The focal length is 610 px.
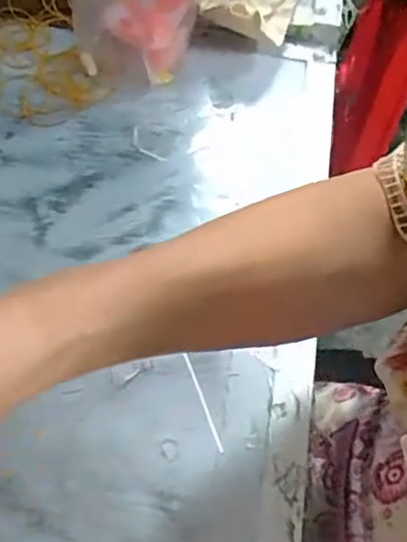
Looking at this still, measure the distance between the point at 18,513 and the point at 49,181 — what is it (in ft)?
0.791

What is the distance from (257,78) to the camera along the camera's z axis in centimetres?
53.9

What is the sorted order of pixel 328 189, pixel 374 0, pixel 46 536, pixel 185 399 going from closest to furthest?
pixel 328 189 → pixel 46 536 → pixel 185 399 → pixel 374 0

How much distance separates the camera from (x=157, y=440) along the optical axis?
0.384 metres

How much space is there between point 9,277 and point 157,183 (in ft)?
0.432

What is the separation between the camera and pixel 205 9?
543mm

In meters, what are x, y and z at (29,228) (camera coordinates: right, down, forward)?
(-0.130, -0.032, 0.452)

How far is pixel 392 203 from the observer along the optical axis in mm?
293

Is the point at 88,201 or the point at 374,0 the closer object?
the point at 88,201

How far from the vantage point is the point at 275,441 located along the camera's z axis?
38.3 centimetres

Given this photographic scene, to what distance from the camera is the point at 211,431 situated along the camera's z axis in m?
0.387

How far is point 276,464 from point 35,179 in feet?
0.910

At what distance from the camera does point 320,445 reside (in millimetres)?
427

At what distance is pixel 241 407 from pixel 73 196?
0.205 meters

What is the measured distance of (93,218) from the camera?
1.497 ft

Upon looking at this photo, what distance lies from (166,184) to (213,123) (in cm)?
7.8

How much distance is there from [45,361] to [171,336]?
60 millimetres

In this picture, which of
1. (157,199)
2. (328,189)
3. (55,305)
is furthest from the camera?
(157,199)

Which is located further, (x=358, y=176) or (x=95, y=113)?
(x=95, y=113)

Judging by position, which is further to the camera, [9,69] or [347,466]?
[9,69]

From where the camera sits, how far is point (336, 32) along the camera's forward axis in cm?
55.5

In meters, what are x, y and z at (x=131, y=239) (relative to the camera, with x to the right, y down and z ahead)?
(-0.053, -0.023, 0.448)

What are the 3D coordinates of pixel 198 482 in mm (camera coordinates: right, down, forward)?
(-3, 126, 372)
